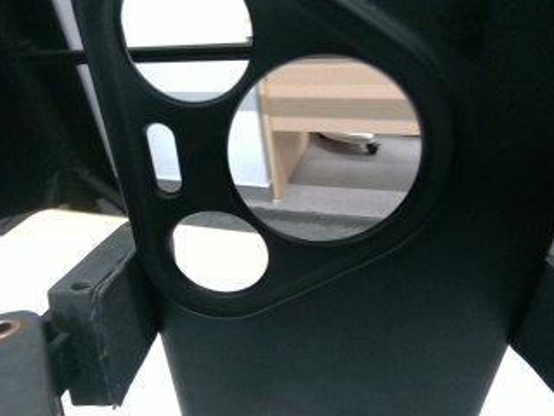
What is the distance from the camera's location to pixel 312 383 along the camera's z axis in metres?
0.085

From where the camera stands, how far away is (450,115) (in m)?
0.055

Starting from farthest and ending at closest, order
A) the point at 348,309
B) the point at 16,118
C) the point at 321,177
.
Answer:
the point at 321,177, the point at 16,118, the point at 348,309

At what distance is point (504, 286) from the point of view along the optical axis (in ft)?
0.229

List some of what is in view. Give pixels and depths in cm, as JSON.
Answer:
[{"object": "flat phone case", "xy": [340, 260], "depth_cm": 6.9}]

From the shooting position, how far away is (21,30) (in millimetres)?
1199

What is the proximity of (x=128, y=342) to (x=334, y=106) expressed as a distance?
53.97 inches

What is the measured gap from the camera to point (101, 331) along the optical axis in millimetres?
67

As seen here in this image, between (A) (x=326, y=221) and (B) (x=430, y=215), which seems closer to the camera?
(B) (x=430, y=215)

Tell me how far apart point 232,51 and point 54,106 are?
29.68 inches

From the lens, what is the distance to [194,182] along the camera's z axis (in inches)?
2.56

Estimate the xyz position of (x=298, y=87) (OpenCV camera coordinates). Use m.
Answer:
(0.080, -0.438, 1.365)

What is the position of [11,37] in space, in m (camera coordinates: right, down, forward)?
(-0.834, -0.536, 1.199)

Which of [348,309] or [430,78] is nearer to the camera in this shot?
[430,78]

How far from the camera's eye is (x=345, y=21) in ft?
0.170

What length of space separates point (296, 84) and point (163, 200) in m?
1.368

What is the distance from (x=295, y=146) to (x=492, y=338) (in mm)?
1796

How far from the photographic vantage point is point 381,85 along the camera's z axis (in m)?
1.263
